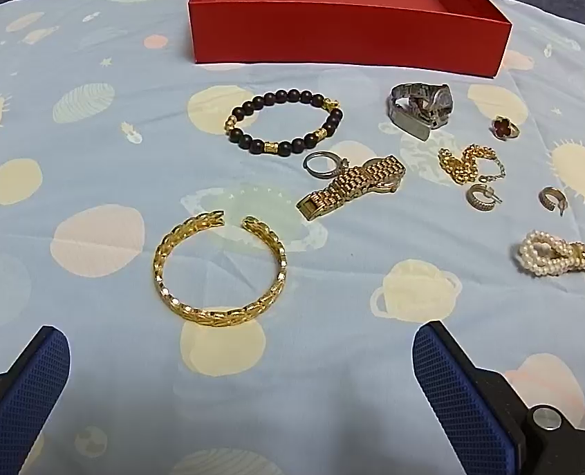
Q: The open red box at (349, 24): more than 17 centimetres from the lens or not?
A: Yes
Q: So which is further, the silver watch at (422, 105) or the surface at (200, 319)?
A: The silver watch at (422, 105)
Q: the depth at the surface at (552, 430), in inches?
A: 2.7 inches
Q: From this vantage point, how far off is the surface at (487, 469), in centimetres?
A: 7.2 centimetres
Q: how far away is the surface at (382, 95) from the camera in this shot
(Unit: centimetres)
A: 27.7 centimetres
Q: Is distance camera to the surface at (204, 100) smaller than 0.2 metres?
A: No
